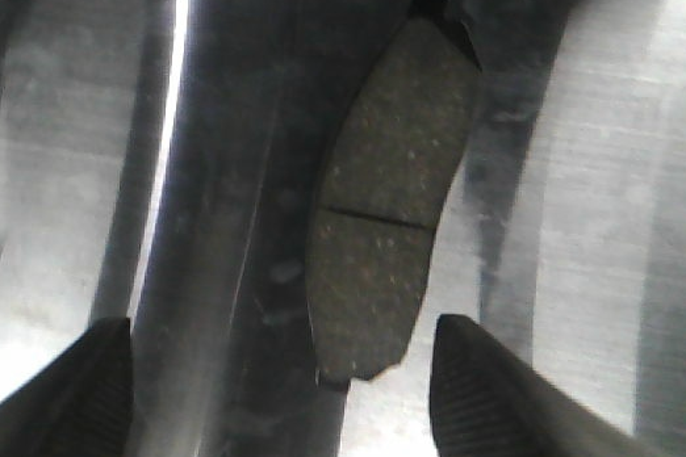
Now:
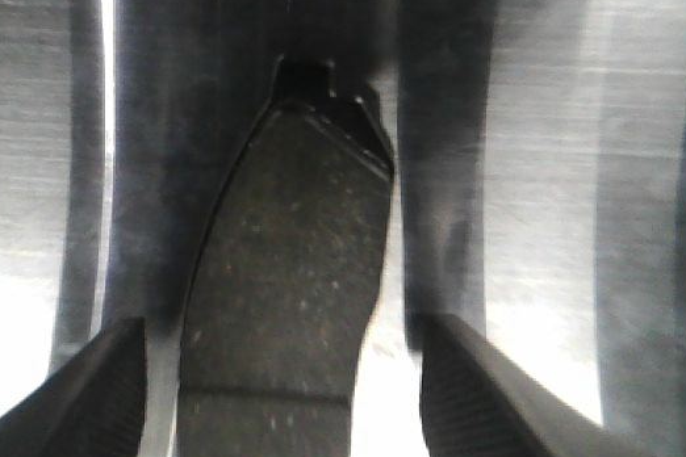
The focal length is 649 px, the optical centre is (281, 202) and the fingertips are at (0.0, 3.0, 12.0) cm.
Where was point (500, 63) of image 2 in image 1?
[580, 2]
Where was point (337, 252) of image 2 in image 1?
[439, 118]
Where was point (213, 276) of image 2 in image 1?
[354, 128]
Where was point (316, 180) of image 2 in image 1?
[432, 65]
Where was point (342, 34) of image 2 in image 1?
out of view
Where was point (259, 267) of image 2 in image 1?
[385, 124]
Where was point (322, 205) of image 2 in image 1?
[434, 83]
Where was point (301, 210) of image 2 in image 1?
[419, 86]
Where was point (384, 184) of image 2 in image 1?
[476, 75]
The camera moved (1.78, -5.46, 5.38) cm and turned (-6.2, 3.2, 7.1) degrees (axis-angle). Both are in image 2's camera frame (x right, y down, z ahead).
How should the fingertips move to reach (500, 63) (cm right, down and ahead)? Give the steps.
Match in image 1: (580, 2)
Lens distortion: small
Without the rotation = (580, 2) rotated by (6.2, -3.2, -7.1) degrees = (517, -107)
Parallax in y = -107 - 63 = -170 px
Pixels from centre = -107 - 202 = -309 px
Depth = (focal length * move down - pixels from centre * move ahead) / parallax = (649 * (-5.46) - (-309) * 5.38) / (-170) = (-3543.54 - (-1662.42)) / (-170) = -1881.12 / (-170) = 11.1 cm
Right of the camera = (x - centre x) * depth / focal length = (500 - 281) * 11.1 / 649 = 3.7 cm
Down from the camera = (y - centre y) * depth / focal length = (63 - 202) * 11.1 / 649 = -2.4 cm
From the fingertips = (right, down, depth) - fingertips = (3.7, -2.4, 11.1) - (0.0, 3.0, 12.0) = (3.7, -5.4, -0.9) cm
Would the fingertips close on that exact spot? no
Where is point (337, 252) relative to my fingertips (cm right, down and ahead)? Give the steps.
Match in image 1: (439, 118)
Lens distortion: small
Without the rotation = (439, 118) rotated by (6.2, -3.2, -7.1) degrees = (388, 30)
Parallax in y = 30 - 252 = -222 px
Pixels from centre = 30 - 202 = -172 px
Depth = (focal length * move down - pixels from centre * move ahead) / parallax = (649 * (-5.46) - (-172) * 5.38) / (-222) = (-3543.54 - (-925.36)) / (-222) = -2618.18 / (-222) = 11.8 cm
Right of the camera = (x - centre x) * depth / focal length = (337 - 281) * 11.8 / 649 = 1.0 cm
Down from the camera = (y - centre y) * depth / focal length = (252 - 202) * 11.8 / 649 = 0.9 cm
From the fingertips = (right, down, depth) - fingertips = (1.0, 0.9, 11.8) - (0.0, 3.0, 12.0) = (1.0, -2.1, -0.2) cm
Would the fingertips close on that exact spot? no
